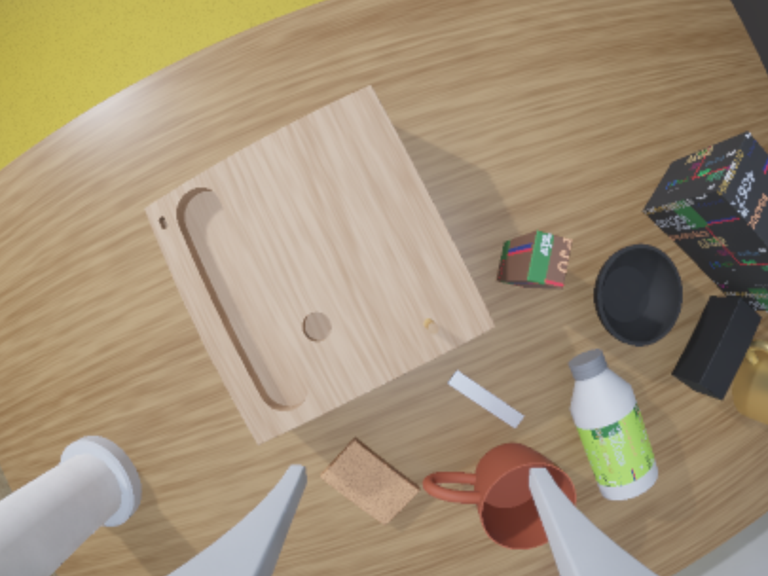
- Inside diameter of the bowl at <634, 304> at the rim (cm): 7.7 cm
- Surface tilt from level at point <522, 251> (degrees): 90°
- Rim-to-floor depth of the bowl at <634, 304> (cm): 2.8 cm
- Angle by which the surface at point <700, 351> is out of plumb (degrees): 0°
